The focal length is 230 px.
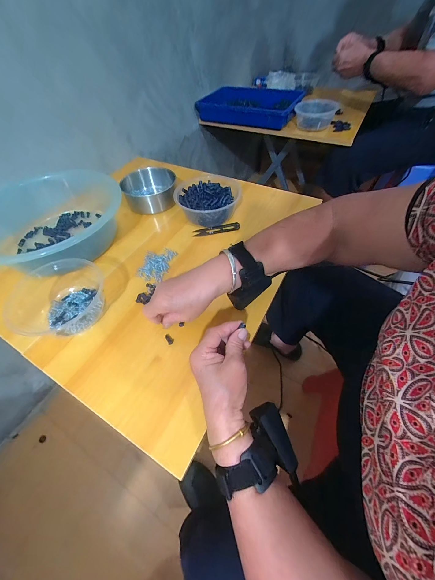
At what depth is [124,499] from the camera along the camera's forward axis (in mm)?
611

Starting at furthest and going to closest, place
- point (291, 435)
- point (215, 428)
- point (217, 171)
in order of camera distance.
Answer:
point (217, 171) → point (291, 435) → point (215, 428)

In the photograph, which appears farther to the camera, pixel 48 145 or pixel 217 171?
pixel 217 171

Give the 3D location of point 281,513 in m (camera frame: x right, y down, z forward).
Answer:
(0.058, 0.199, 0.201)

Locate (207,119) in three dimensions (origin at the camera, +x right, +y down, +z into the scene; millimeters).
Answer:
(-33, -579, 763)

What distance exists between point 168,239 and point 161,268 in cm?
8.7

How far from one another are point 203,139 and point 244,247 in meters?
0.76

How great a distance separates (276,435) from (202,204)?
1.385ft

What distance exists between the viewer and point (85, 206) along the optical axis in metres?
0.53

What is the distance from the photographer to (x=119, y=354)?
0.33 meters

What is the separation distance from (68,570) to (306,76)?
1.55 m

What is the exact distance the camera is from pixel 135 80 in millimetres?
577

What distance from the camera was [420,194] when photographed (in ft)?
0.72

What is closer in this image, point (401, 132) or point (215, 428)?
point (215, 428)

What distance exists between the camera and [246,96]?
751 millimetres

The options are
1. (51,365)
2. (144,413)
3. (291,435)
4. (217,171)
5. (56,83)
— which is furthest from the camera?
(217,171)

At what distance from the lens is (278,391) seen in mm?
722

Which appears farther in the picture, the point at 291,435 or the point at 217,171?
the point at 217,171

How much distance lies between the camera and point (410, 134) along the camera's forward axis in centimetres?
63.2

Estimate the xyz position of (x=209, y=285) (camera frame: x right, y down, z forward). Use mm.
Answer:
(-11, -5, 298)

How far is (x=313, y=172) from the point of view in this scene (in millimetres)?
1093

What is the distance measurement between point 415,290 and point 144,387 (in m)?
0.33

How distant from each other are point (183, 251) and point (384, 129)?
0.69 m
